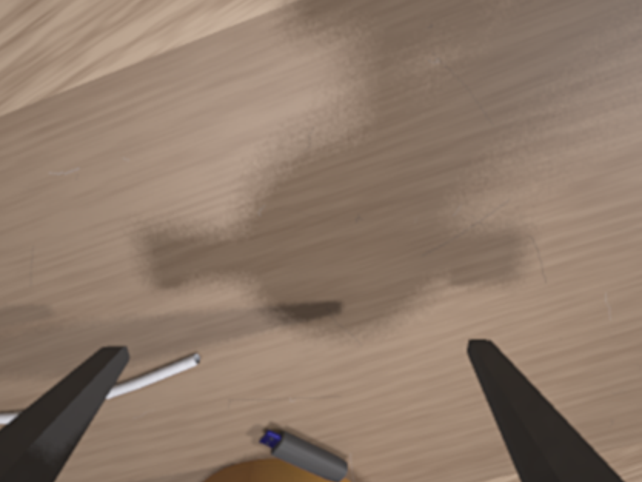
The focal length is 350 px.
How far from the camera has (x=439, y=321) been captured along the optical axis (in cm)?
13.9

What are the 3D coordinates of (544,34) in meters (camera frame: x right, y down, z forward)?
(0.067, -0.061, 0.097)

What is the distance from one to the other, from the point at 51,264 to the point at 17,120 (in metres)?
0.050

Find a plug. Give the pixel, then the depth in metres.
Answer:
[305,455], 0.161 metres

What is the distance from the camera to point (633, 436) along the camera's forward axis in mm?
163

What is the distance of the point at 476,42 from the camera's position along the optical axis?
0.099m

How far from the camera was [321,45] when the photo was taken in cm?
10.1

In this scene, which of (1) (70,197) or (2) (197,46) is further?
(1) (70,197)

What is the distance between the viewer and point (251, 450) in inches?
6.75

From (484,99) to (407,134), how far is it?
2.6cm

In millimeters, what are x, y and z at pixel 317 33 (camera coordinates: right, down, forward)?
(0, -61, 100)

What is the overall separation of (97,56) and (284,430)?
0.523 feet

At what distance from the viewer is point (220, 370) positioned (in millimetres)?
152

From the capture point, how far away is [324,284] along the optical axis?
13.4 cm

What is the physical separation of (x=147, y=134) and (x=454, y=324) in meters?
0.131

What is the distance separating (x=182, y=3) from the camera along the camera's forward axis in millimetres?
99
